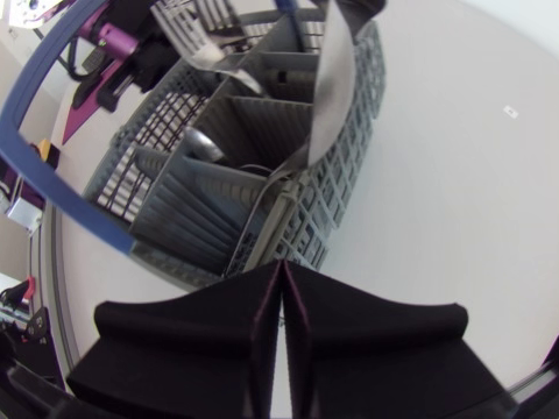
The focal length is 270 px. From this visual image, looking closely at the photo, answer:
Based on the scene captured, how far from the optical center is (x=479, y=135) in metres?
0.211

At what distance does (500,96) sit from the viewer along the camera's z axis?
0.219 metres

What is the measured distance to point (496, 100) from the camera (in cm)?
21.8

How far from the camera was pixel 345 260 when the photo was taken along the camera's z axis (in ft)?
0.674

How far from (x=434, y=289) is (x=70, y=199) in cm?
26.7

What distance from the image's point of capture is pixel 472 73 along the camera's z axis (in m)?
0.243

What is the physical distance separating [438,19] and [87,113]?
780 mm

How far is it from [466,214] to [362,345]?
8.26 inches

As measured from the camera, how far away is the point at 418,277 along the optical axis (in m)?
0.182

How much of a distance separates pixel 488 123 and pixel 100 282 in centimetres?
49.2

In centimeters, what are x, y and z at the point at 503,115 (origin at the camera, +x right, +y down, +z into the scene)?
(25.8, -10.4, 20.9)

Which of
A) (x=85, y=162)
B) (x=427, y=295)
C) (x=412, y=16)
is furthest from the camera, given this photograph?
(x=85, y=162)

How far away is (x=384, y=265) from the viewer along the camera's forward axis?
7.64 inches

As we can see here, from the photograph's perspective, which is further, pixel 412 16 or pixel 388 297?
pixel 412 16

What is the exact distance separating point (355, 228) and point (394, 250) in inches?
1.47

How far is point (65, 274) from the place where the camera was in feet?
0.972

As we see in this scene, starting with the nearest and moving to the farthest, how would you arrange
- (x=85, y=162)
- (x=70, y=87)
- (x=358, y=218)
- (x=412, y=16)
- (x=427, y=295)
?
1. (x=427, y=295)
2. (x=358, y=218)
3. (x=412, y=16)
4. (x=85, y=162)
5. (x=70, y=87)

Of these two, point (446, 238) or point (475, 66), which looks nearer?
point (446, 238)

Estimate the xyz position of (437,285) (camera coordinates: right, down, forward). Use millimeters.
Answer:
(122, 61, 174)

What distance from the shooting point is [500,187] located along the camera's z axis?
184mm

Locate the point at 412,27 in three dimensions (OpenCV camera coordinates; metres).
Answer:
(0.213, -0.289, 0.309)

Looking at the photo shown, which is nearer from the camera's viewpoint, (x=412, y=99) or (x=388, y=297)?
(x=388, y=297)

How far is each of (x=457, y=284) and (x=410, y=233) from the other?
59 millimetres
